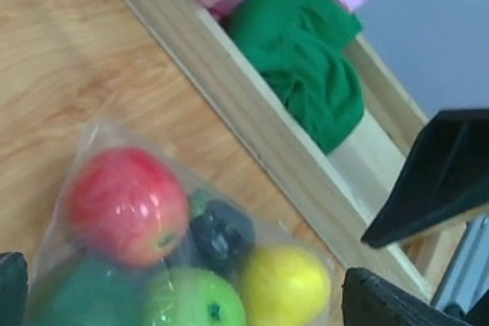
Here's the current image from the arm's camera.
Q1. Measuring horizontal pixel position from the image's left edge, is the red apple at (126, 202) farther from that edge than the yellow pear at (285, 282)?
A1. no

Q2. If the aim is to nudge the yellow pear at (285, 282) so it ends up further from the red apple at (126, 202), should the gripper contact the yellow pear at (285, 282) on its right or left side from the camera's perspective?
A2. left

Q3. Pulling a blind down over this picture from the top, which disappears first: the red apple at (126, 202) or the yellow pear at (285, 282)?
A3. the red apple

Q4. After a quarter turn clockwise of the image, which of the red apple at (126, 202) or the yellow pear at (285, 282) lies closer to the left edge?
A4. the yellow pear

